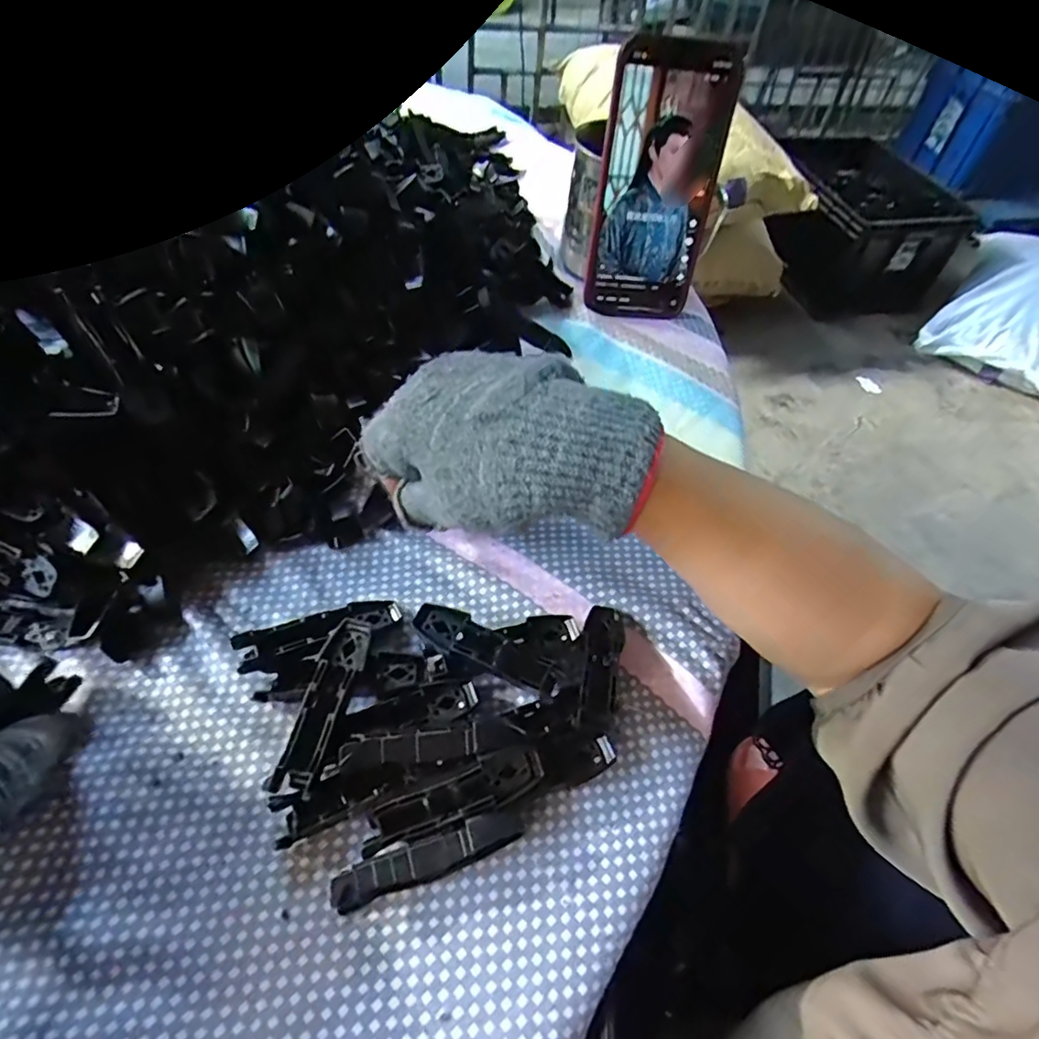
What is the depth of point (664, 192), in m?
0.382
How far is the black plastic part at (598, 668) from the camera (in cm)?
25.6
